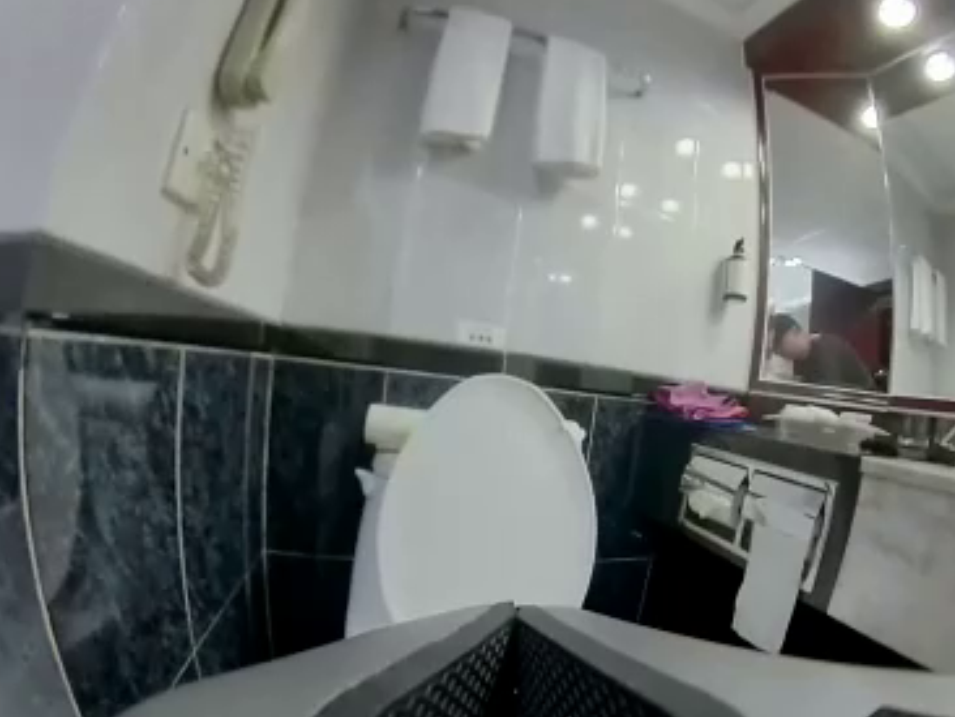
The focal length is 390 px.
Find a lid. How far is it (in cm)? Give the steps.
Location: (489, 507)
Edges: (384, 502), (590, 486)
Size in pixels = √((590 - 384)² + (502 - 486)²) = 207 px
Real size ≈ 33.4 cm
Depth = focal length · real size / size in pixels = 390 · 33.4 / 207 = 62.9 cm
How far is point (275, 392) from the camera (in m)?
0.71
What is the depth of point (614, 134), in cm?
84.8
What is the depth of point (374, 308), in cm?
74.7
